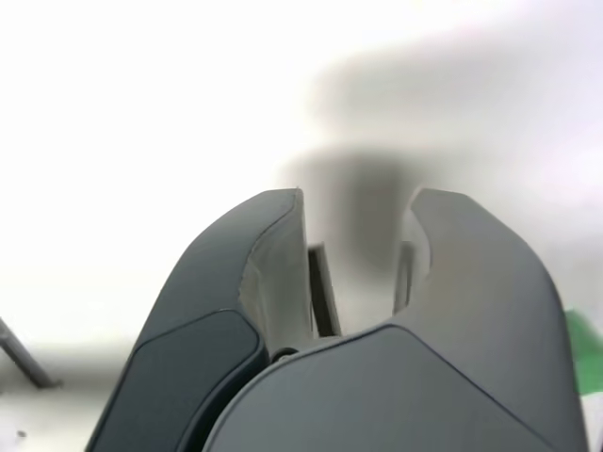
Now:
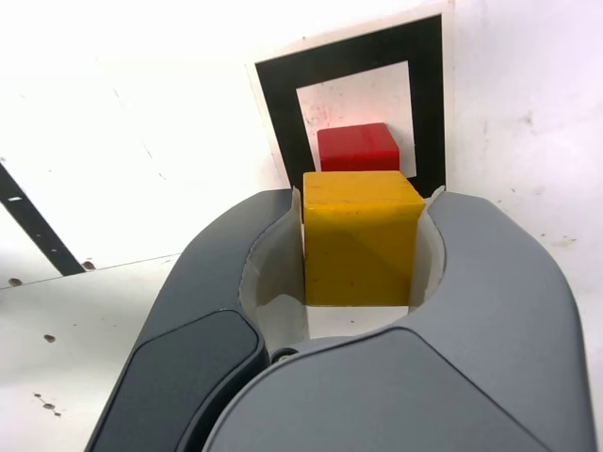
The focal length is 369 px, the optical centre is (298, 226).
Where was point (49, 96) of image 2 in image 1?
[34, 276]
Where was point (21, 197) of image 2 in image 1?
[7, 336]
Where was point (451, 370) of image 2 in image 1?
on the gripper
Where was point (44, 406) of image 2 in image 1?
out of view
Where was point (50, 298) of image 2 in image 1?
[24, 406]
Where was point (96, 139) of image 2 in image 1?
[68, 304]
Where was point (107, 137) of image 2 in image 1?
[76, 303]
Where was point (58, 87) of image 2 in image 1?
[41, 272]
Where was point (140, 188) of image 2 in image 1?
[101, 336]
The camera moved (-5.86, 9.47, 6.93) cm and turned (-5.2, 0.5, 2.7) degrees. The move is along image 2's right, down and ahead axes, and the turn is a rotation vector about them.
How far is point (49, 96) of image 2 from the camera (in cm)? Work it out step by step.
Same point in image 1: (34, 276)
Lens distortion: small
Without the rotation = (34, 276) rotated by (5.2, -0.5, -2.7) degrees = (34, 255)
Parallax in y = 255 - 96 = 159 px
Pixels from centre = 255 - 226 = 29 px
Depth = (focal length * move down - pixels from centre * move ahead) / parallax = (369 * 9.47 - 29 * 6.93) / 159 = (3494.43 - 200.97) / 159 = 3293.46 / 159 = 20.7 cm
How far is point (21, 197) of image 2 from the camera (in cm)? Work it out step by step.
Same point in image 1: (7, 336)
Lens distortion: small
Without the rotation = (7, 336) rotated by (5.2, -0.5, -2.7) degrees = (14, 314)
Parallax in y = 314 - 197 = 117 px
Pixels from centre = 314 - 226 = 88 px
Depth = (focal length * move down - pixels from centre * move ahead) / parallax = (369 * 9.47 - 88 * 6.93) / 117 = (3494.43 - 609.84) / 117 = 2884.59 / 117 = 24.7 cm
